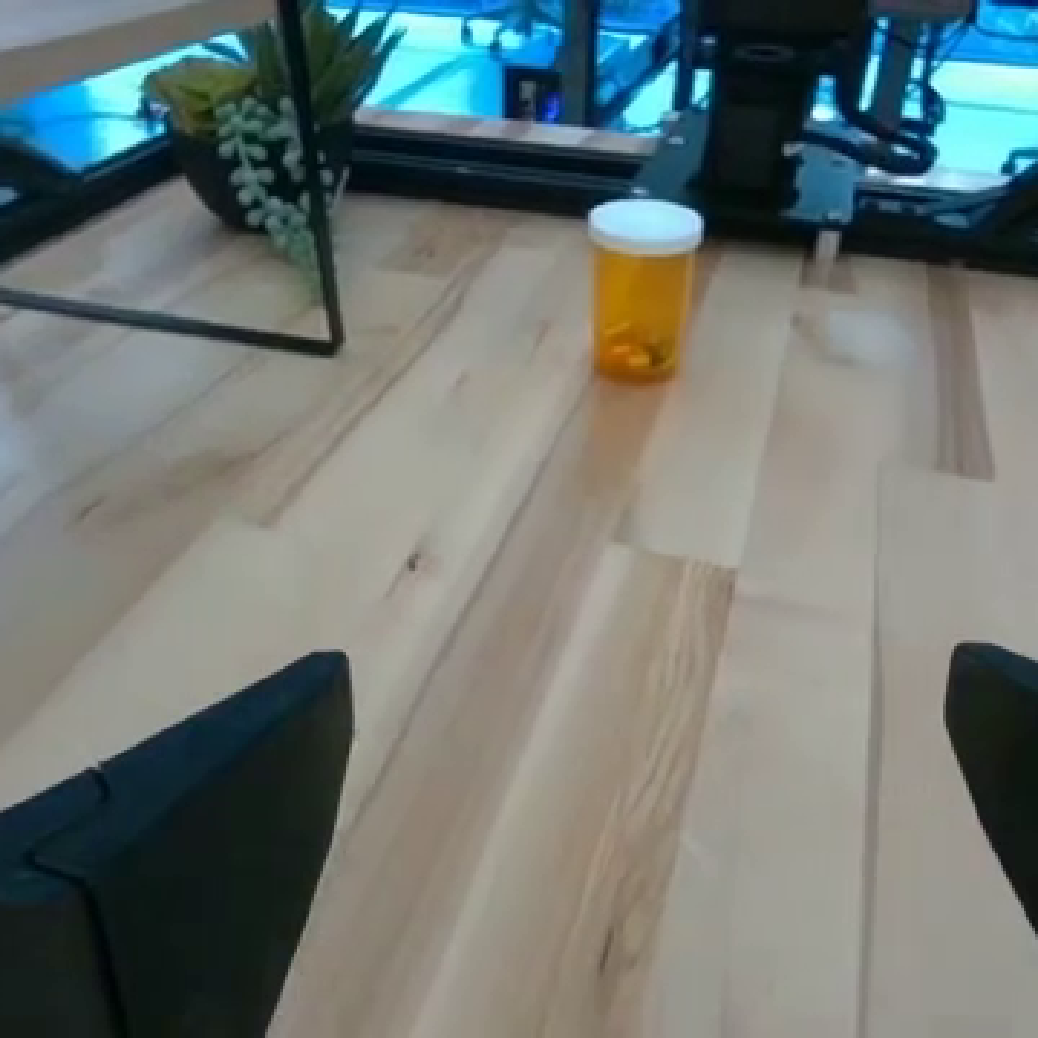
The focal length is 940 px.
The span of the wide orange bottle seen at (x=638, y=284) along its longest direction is 0.076 meters.
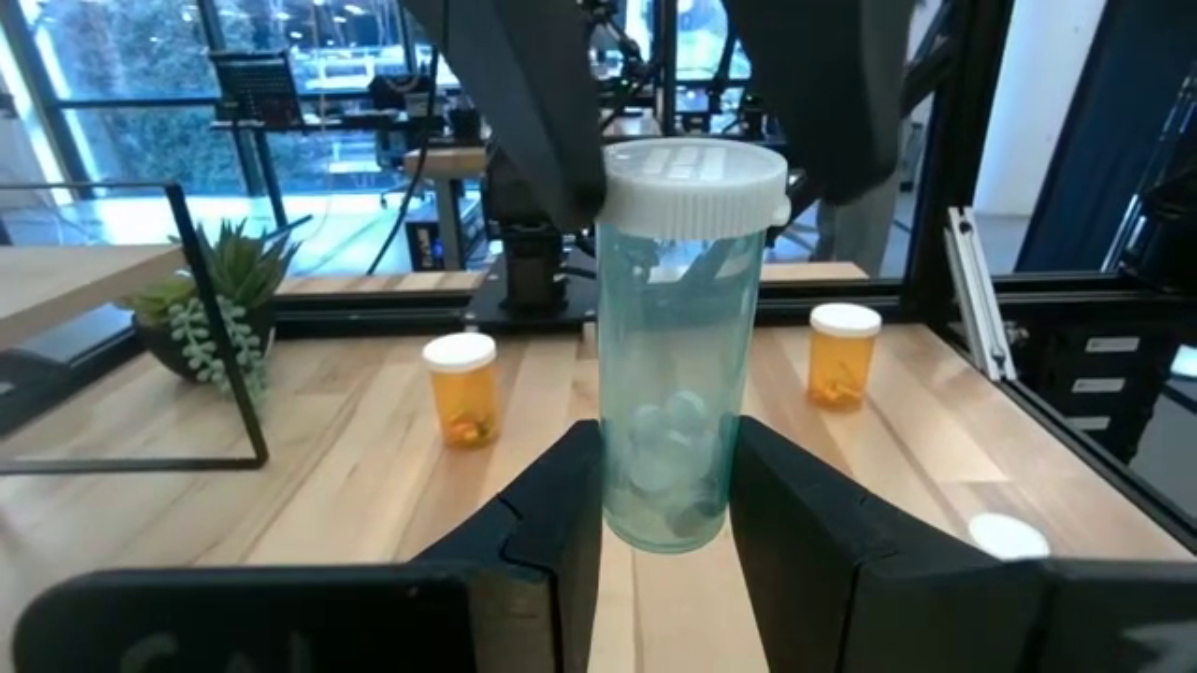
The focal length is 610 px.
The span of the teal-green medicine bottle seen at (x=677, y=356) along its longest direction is 0.065 meters.
